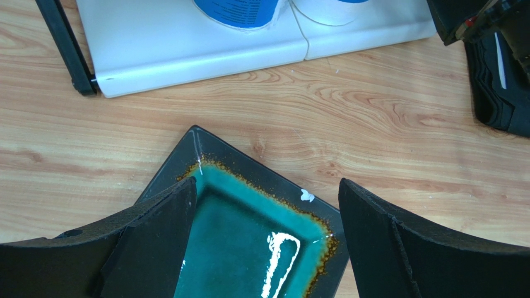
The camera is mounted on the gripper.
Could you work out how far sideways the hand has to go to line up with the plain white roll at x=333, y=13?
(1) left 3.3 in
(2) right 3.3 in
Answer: (2)
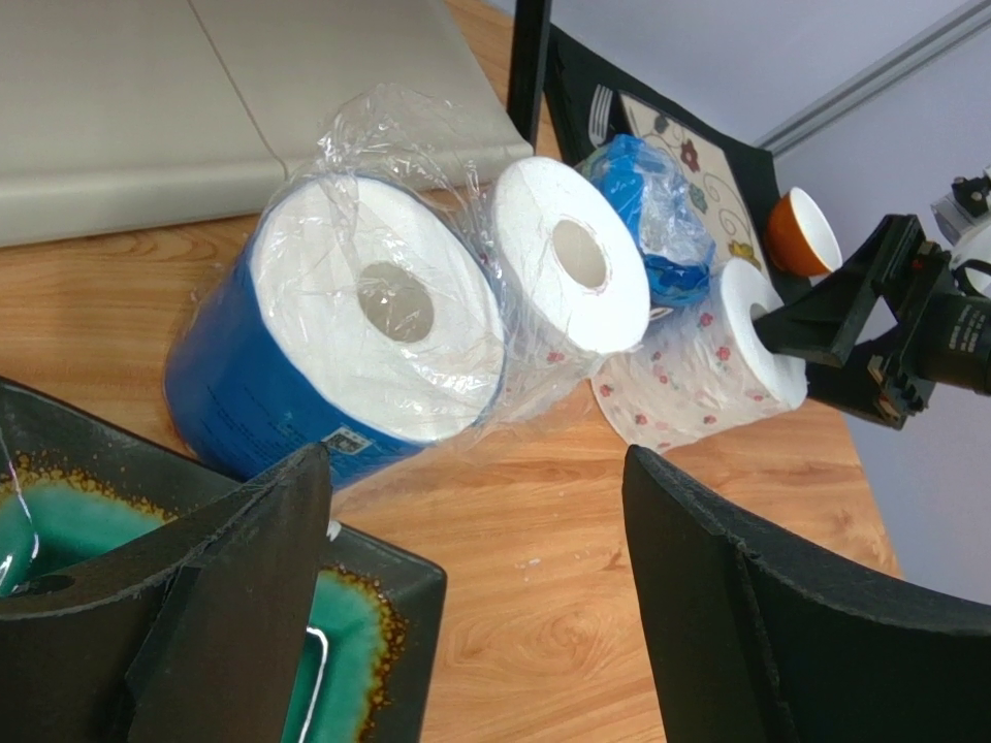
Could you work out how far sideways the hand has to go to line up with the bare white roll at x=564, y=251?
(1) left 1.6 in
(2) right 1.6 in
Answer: (2)
